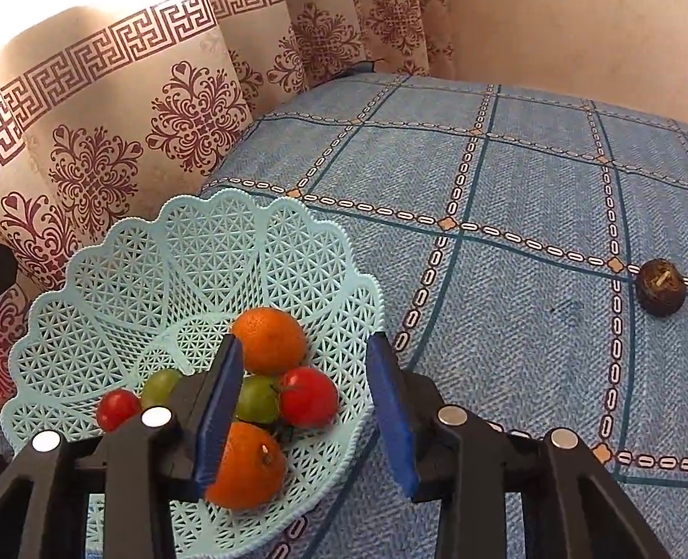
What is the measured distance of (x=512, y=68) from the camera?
0.87 m

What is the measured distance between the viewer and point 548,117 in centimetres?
34.4

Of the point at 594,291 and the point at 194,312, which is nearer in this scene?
the point at 594,291

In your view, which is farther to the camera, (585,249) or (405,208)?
(405,208)

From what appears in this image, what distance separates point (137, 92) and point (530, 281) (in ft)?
1.31

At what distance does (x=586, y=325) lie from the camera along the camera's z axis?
194mm

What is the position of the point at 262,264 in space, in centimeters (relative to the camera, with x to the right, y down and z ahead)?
(-5.1, -0.9, 23.4)

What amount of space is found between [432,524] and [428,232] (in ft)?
0.60

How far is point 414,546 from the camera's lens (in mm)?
139

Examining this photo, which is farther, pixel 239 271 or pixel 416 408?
pixel 239 271

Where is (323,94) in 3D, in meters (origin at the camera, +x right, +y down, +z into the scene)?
(-0.022, -0.229, 0.438)

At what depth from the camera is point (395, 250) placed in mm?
255

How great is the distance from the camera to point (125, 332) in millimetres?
225

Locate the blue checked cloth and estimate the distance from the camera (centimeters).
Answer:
[526, 159], 29.4 centimeters

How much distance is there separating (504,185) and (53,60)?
1.401 ft

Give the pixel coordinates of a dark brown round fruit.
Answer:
[661,287]

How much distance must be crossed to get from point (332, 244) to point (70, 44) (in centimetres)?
33.8

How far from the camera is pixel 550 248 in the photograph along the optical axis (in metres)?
0.23

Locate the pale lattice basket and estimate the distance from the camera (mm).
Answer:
(209,265), 244 mm

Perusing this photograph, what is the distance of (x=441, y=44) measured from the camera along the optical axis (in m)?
0.89
